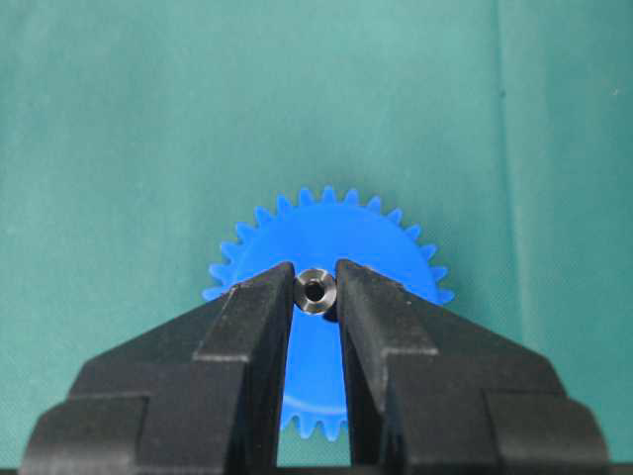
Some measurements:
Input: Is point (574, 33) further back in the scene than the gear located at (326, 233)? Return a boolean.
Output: true
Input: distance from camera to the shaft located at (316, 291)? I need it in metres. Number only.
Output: 0.163
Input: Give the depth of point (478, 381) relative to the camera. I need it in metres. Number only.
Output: 0.083
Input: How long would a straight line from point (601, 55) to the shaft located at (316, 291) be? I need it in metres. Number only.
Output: 0.172
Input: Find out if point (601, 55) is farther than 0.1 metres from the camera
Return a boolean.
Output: true
